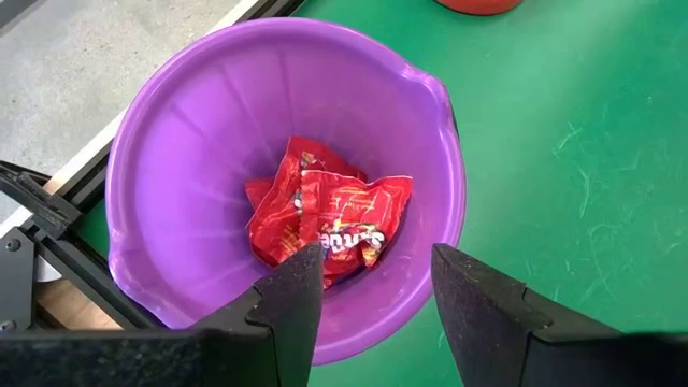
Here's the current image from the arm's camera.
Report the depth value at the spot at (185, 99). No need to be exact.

Around 18 centimeters.

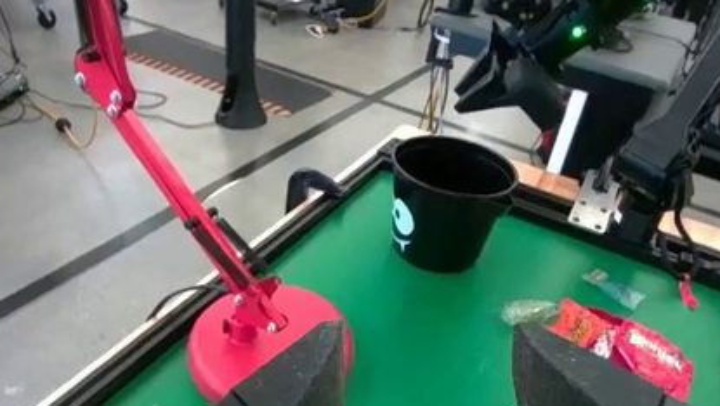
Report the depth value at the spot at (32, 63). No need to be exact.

Around 320 centimeters.

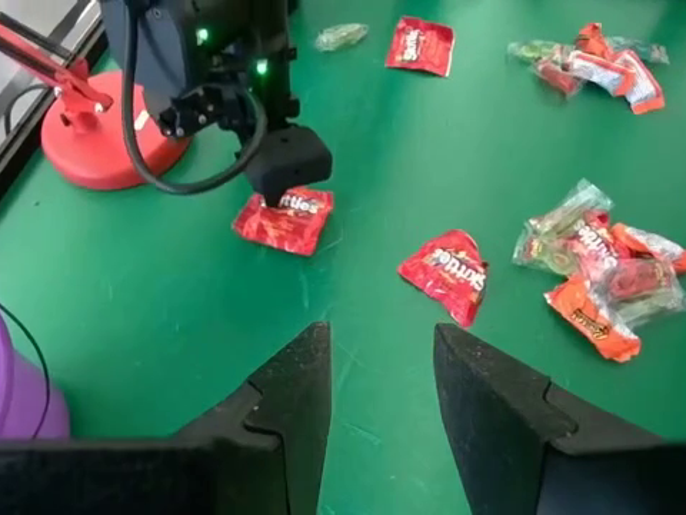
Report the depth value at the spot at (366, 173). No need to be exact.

Around 47 centimeters.

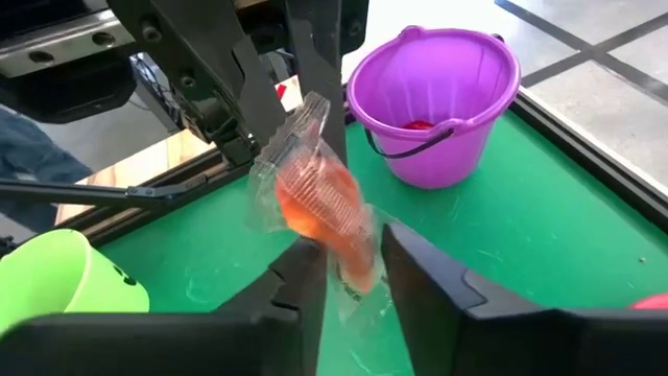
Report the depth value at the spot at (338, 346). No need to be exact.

Around 34 centimeters.

